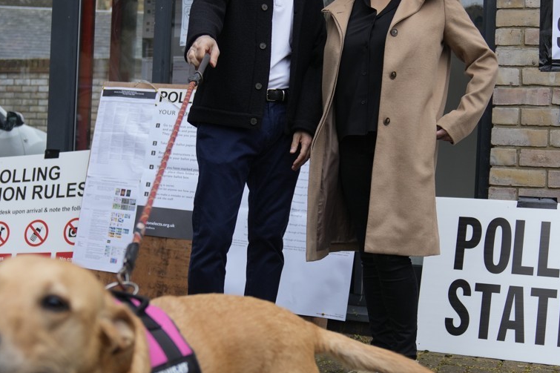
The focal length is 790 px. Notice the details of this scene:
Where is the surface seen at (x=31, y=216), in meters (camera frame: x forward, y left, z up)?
(5.49, 1.69, -0.20)

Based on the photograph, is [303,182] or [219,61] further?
[303,182]

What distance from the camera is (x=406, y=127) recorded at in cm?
354

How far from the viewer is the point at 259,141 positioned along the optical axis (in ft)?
11.5

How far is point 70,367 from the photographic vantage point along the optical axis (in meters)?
1.60

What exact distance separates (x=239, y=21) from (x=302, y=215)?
151 centimetres

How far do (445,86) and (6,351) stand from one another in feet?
8.92

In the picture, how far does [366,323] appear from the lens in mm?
4734

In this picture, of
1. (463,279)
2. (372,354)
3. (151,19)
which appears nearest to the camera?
(372,354)

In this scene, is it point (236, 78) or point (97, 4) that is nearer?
point (236, 78)

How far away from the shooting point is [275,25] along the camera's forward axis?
3575 millimetres

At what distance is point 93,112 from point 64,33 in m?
0.59

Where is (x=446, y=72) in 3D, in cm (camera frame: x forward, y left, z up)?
(377, -80, 55)

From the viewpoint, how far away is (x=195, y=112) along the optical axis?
3.49m

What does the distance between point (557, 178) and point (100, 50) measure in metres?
3.36

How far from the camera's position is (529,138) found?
4411 mm

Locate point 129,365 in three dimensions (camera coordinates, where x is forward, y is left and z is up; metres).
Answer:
(1.74, 0.32, -0.39)

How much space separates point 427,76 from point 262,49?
76cm

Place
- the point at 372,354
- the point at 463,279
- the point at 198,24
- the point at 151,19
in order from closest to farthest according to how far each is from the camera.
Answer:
1. the point at 372,354
2. the point at 198,24
3. the point at 463,279
4. the point at 151,19

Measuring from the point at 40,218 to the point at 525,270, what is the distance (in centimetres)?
321

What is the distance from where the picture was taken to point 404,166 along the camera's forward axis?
11.7 ft

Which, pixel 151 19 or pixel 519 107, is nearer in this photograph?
pixel 519 107

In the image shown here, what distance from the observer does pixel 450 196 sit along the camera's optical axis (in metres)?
4.85
